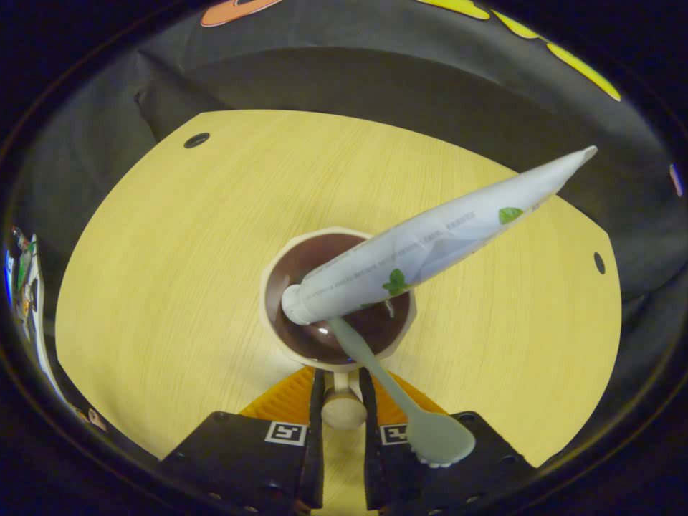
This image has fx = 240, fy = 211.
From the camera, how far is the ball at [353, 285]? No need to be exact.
I don't see any ball in this image.
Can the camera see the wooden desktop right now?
Yes
